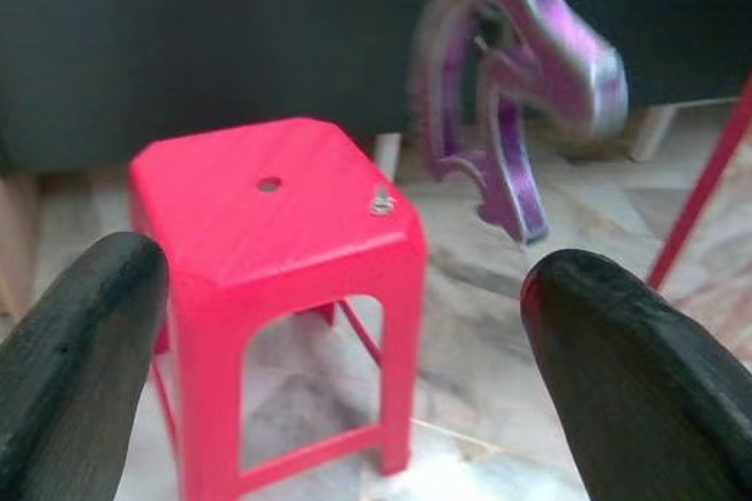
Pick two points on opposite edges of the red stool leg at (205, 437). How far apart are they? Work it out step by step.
True size ~ 7.0 cm
Endpoints: (177, 437), (239, 437)
Size in the image = 239 - 177 = 62 px
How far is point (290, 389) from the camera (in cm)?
96.2
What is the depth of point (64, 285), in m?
0.078
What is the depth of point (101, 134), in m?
0.992
